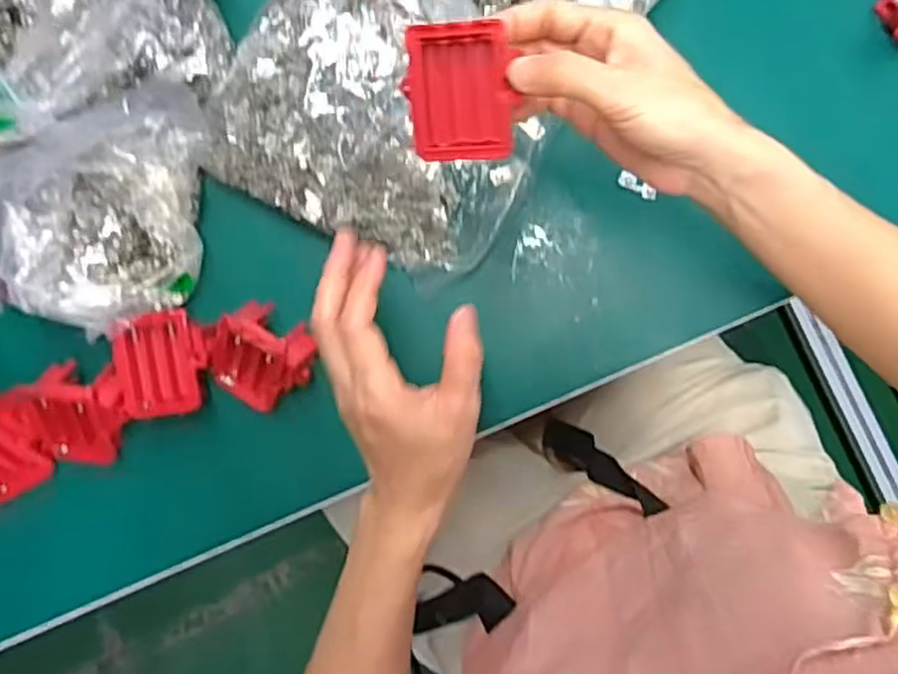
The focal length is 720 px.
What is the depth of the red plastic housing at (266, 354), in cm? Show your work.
Endpoints: (220, 387), (305, 324)
Real size ≈ 6.9 cm
Size in the image = sqrt((305 - 220)^2 + (387 - 324)^2) = 106 px
Distance = focal length * real size / size in the image = 720 * 6.9 / 106 = 46.9 cm
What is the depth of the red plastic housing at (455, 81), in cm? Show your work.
Endpoints: (462, 21), (462, 161)
Real size ≈ 6.9 cm
Size in the image = 161 - 21 = 140 px
Distance = focal length * real size / size in the image = 720 * 6.9 / 140 = 35.5 cm
